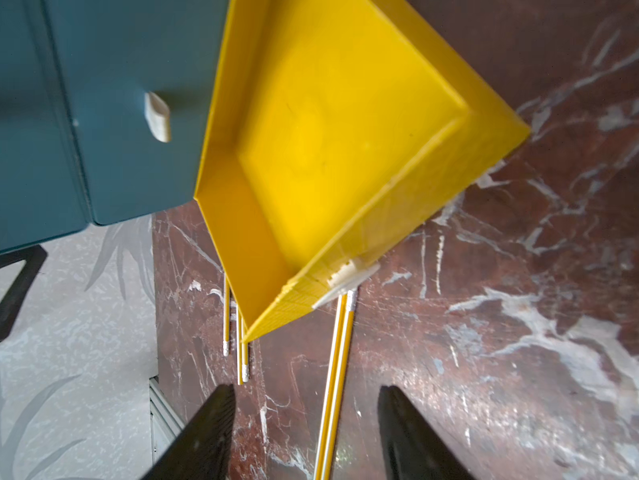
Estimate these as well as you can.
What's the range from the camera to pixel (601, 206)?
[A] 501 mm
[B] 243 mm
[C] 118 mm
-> [C]
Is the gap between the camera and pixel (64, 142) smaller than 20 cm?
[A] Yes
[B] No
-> [A]
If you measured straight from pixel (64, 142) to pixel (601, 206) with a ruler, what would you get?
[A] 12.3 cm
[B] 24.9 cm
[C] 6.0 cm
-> [B]
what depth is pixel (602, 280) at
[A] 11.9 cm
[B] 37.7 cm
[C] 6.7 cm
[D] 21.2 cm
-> [A]
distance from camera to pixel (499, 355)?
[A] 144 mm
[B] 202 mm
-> [A]
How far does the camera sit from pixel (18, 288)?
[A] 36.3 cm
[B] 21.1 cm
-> [B]
